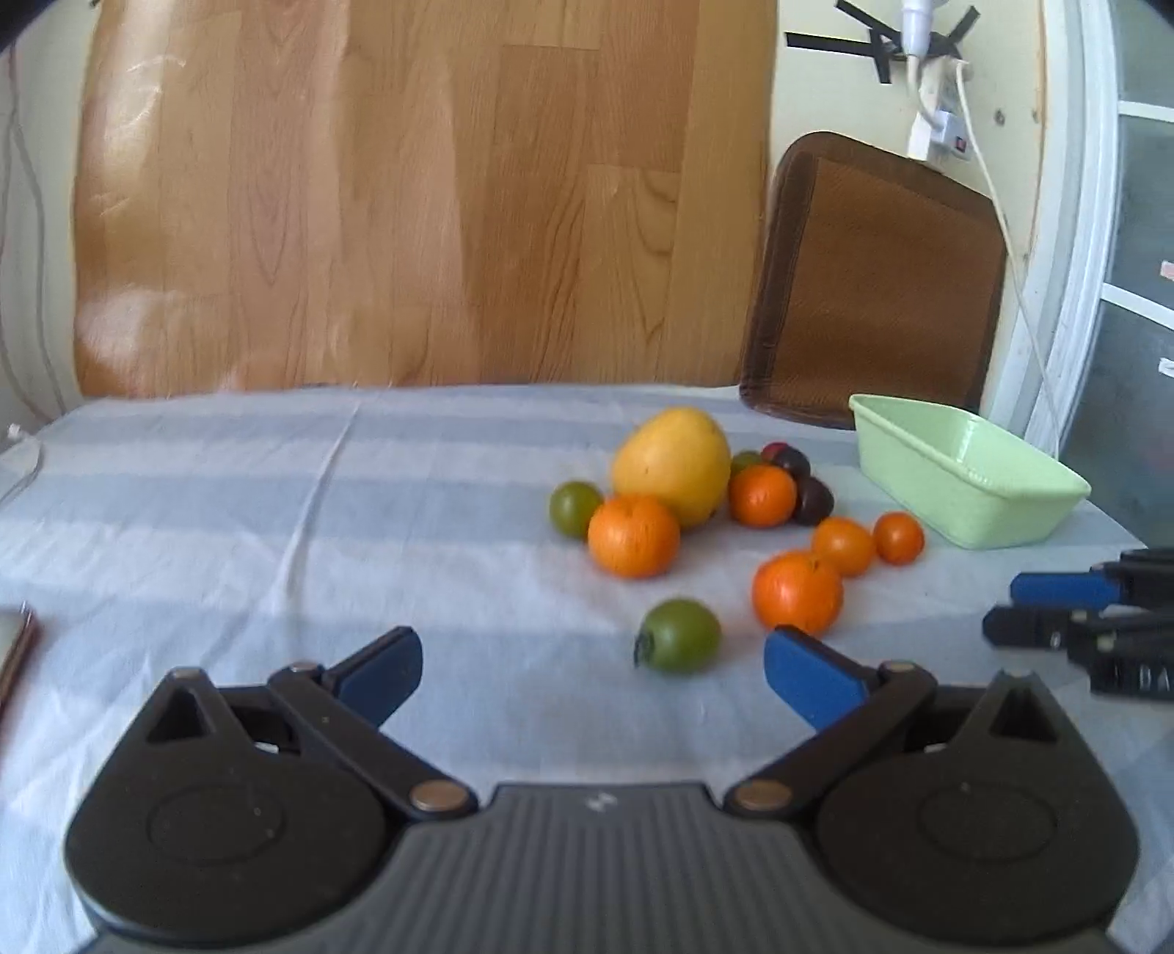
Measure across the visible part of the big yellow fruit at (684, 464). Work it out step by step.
True span ≈ 5.3 cm
Edge pixels: (630, 437), (726, 486)
Span in pixels = √((726 − 630)² + (486 − 437)²) = 108 px
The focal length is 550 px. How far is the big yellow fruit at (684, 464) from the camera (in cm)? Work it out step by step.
Distance from the camera = focal length × true span ÷ span in pixels = 550 × 5.3 ÷ 108 = 27.0 cm
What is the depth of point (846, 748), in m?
0.068
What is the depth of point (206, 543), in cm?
22.4
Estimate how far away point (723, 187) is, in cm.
46.3
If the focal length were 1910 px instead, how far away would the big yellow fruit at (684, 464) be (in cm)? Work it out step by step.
Distance from the camera = focal length × true span ÷ span in pixels = 1910 × 5.3 ÷ 108 = 93.7 cm
